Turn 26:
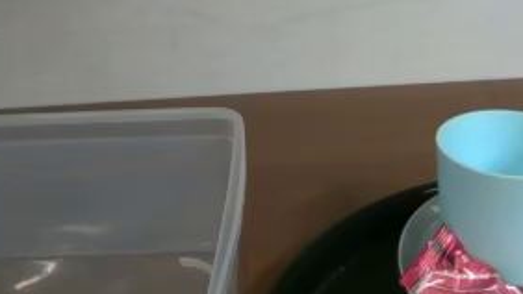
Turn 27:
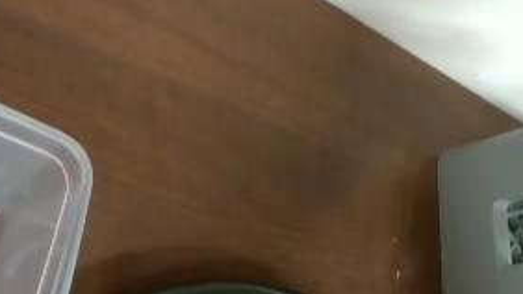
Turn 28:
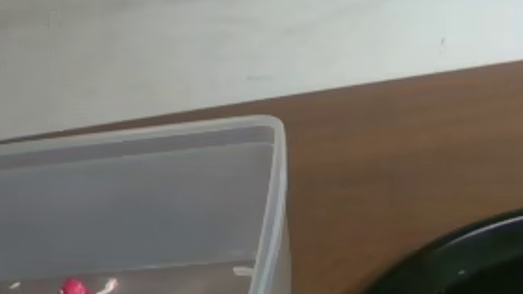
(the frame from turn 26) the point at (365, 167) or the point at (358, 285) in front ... The point at (358, 285)
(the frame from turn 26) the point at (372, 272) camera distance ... 36 cm
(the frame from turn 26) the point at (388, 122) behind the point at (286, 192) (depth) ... 9 cm
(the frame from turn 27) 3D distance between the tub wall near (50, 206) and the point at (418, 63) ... 45 cm
